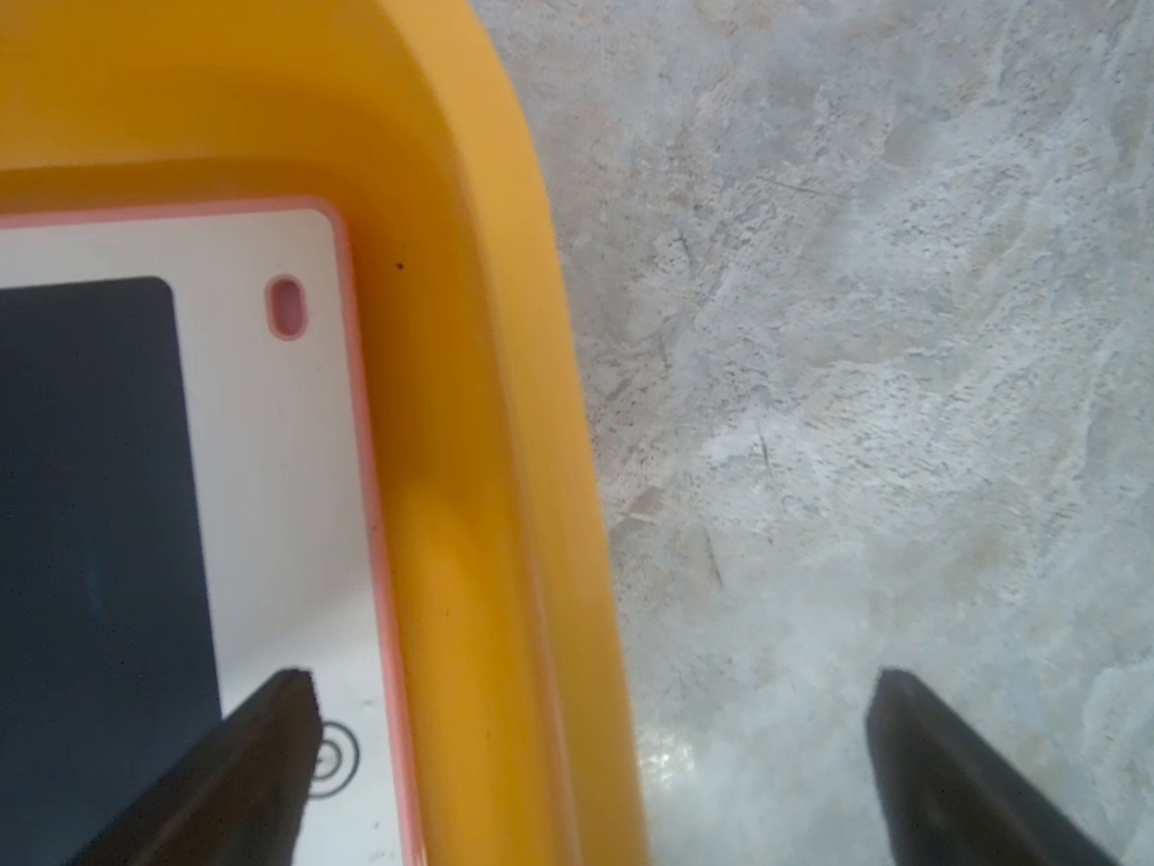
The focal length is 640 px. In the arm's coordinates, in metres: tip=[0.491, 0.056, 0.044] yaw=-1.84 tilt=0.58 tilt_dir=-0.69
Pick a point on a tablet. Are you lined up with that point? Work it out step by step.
Tablet: pixel (55, 517)
Spot straight below the gripper: (609, 707)
Error right in the image ≈ -0.085 m
Error up in the image ≈ 0.024 m
Image right, in the arm's axes = (cos(yaw), sin(yaw)) = (cos(-1.84), sin(-1.84)) = (-0.266, -0.964)
Image up, in the arm's axes = (-sin(yaw), cos(yaw)) = (0.964, -0.266)
Move = error right * image right + error up * image up = -0.085 * (-0.266, -0.964) + 0.024 * (0.964, -0.266) = (0.046, 0.076) m
Target = tip + move = (0.491, 0.056) + (0.046, 0.076) = (0.537, 0.132) m
Length of the move = sqrt(0.046^2 + 0.076^2) = 0.089 m
Lined up (within 0.02 m)? 0.089 >= 0.02, so no
